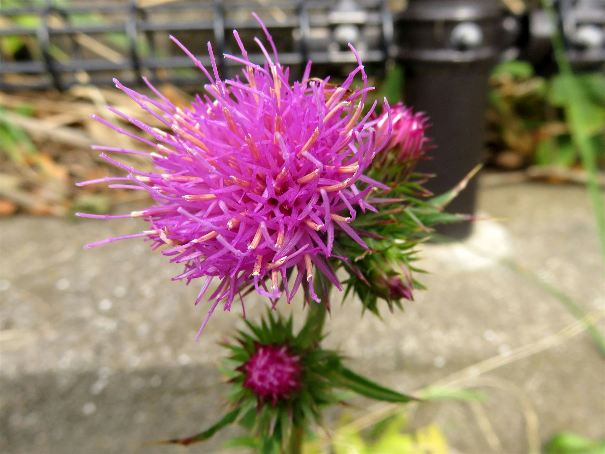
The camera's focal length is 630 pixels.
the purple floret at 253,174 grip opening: 0.042 m.
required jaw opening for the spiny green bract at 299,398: 0.020 m.
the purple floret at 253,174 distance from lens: 0.081 m.
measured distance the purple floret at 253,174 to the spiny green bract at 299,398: 0.037 m.
